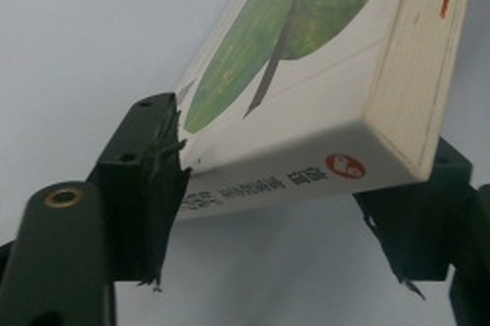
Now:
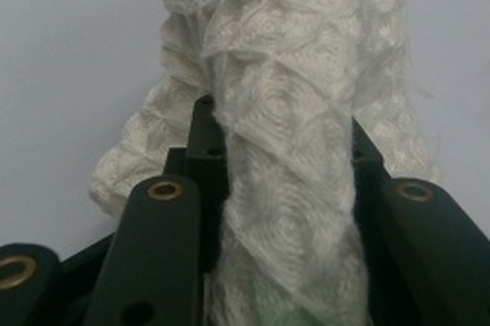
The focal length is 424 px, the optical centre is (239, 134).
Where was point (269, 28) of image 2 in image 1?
out of view
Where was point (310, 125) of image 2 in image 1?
out of view
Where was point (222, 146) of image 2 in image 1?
on the gripper
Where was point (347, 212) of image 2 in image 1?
moved
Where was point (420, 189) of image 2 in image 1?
on the gripper
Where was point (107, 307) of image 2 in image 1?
on the gripper
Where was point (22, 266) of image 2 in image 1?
on the gripper
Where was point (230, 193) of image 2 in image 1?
moved
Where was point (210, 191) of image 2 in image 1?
on the gripper
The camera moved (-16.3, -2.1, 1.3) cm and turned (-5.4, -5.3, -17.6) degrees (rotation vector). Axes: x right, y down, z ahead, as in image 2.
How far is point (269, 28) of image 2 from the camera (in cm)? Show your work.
Same point in image 1: out of view, so can't triangulate
Estimated depth ≈ 8.0 cm
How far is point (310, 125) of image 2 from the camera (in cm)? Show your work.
Same point in image 1: out of view, so can't triangulate
Estimated depth ≈ 7.4 cm
